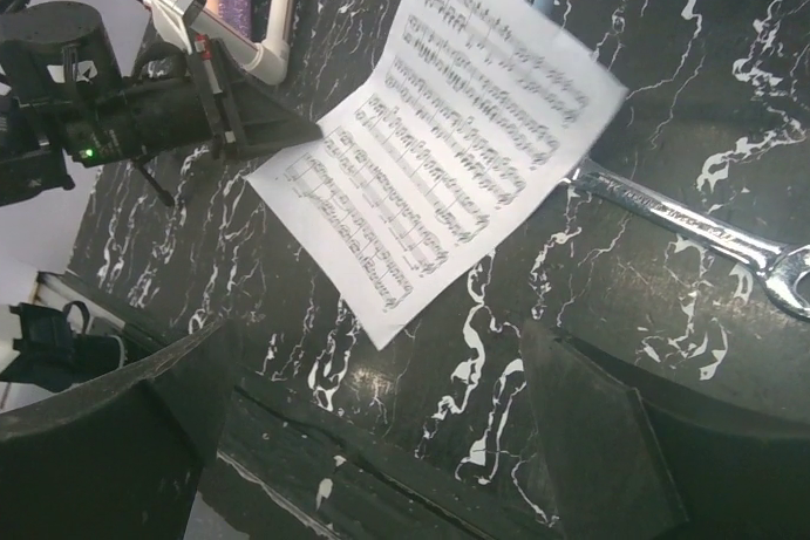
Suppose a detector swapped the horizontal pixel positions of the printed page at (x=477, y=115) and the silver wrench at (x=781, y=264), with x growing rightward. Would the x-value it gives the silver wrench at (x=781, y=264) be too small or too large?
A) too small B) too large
A) too small
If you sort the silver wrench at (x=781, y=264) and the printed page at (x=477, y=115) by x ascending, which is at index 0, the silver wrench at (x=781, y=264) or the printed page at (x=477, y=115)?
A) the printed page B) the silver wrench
A) the printed page
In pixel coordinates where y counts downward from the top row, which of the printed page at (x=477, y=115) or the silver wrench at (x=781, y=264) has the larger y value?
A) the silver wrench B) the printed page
A) the silver wrench
